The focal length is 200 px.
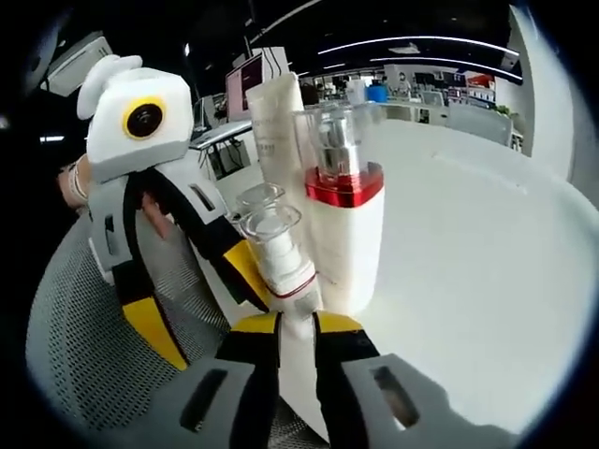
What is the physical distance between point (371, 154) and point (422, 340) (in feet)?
1.518

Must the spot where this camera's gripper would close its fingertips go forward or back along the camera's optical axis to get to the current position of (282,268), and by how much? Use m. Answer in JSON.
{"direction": "back", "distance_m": 0.033}

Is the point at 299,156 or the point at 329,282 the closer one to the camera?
the point at 299,156

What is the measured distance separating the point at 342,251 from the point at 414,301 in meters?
0.111

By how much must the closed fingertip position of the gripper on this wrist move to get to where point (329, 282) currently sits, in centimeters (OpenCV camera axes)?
(1.0, -1.5, 0.3)

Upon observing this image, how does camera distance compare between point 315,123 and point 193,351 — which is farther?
point 193,351

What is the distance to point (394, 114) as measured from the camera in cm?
238.9

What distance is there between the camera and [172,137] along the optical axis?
9.8cm

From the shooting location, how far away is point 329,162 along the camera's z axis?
0.091 m

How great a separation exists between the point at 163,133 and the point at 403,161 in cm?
47.7

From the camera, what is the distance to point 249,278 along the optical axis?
11.5 cm

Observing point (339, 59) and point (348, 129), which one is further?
point (339, 59)

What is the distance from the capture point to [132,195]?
96 millimetres

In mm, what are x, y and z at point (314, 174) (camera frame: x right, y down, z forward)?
(9, -26, 103)

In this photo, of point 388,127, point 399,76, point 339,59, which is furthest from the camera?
point 339,59

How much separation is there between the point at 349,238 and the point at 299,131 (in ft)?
0.206

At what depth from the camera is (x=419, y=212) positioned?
0.830 ft

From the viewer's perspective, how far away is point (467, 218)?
0.709 ft

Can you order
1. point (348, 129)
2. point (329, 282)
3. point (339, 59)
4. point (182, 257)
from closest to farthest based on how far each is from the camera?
1. point (348, 129)
2. point (329, 282)
3. point (182, 257)
4. point (339, 59)

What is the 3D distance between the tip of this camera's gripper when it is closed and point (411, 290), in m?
0.105

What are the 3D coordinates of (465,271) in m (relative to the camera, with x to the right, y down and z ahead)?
(0.184, 0.053, 0.155)

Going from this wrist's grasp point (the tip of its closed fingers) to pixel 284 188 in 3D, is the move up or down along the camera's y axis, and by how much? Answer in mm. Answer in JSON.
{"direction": "up", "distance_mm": 77}

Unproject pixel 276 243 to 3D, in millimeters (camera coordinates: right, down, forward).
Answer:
(-10, 9, 87)

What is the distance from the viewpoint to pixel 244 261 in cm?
11.8

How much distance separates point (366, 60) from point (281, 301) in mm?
5820

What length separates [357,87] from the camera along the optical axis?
2274 millimetres
